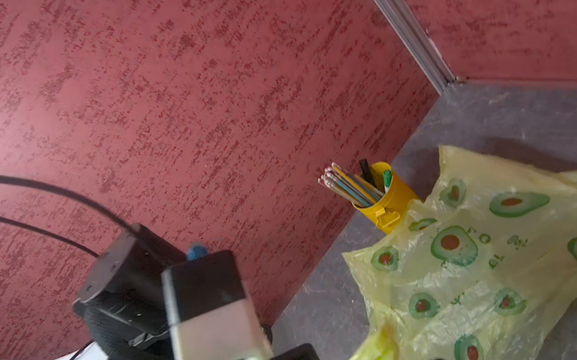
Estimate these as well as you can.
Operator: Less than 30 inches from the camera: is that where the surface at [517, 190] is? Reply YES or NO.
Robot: YES
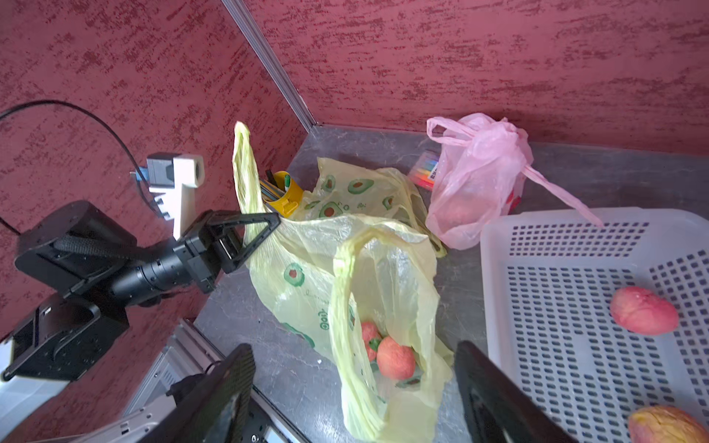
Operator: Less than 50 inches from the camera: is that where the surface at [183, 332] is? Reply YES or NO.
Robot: YES
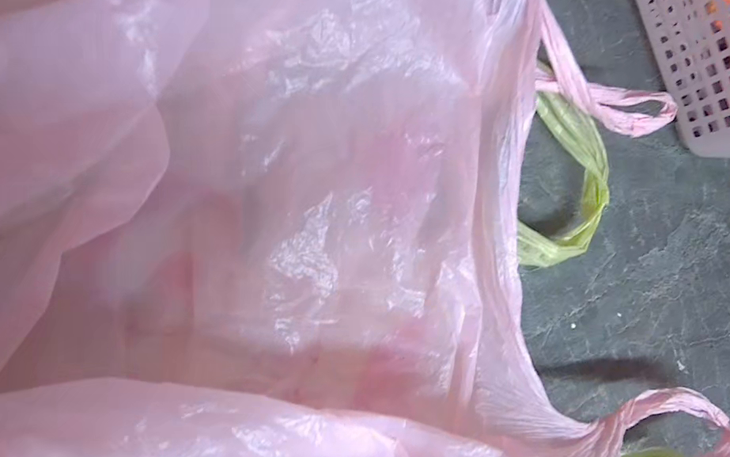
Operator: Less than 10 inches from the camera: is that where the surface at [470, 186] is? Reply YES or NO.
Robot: YES
